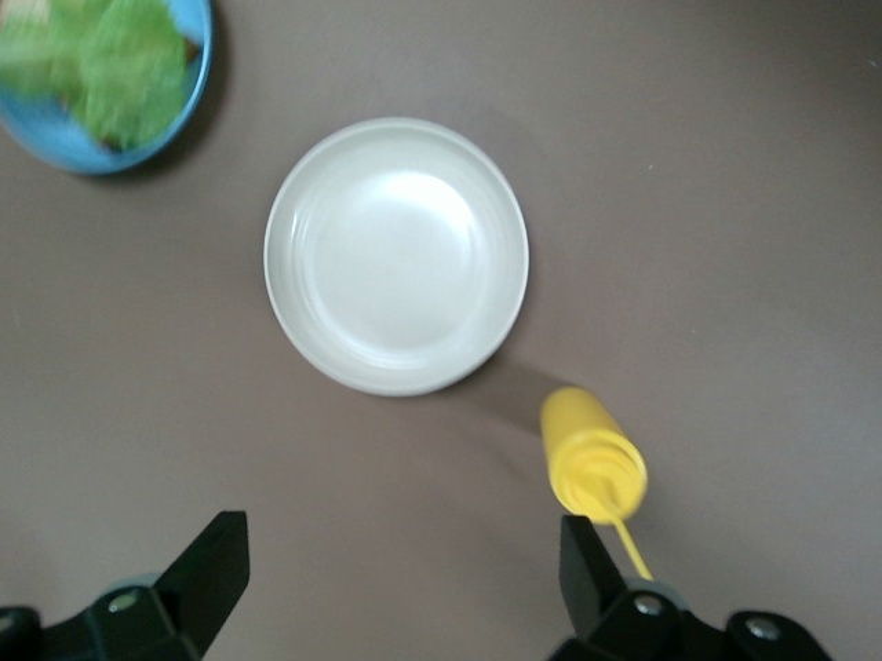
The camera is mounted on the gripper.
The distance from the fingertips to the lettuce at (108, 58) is 42 centimeters.
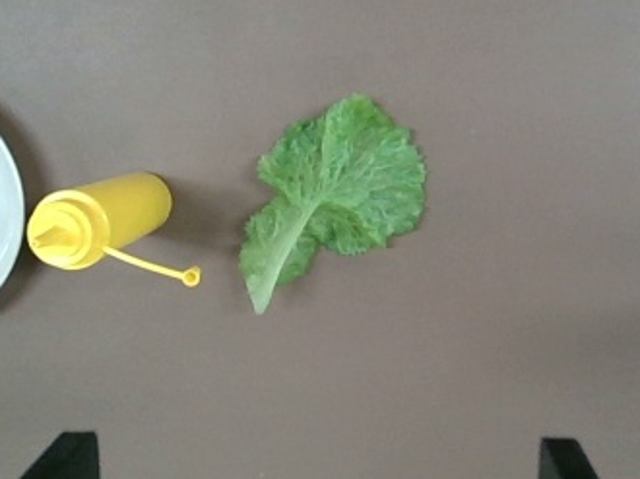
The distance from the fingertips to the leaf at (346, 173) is 40 centimeters.
